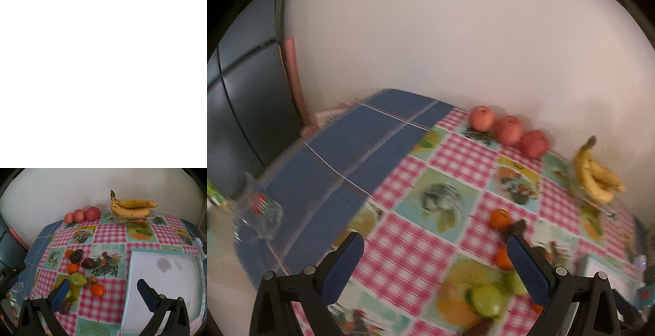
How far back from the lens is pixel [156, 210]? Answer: ~32.5 centimeters
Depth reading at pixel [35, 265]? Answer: ~32.1 centimeters
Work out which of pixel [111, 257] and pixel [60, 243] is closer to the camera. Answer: pixel [111, 257]
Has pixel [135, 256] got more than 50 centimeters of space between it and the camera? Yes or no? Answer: no
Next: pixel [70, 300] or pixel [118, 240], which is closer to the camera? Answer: pixel [70, 300]
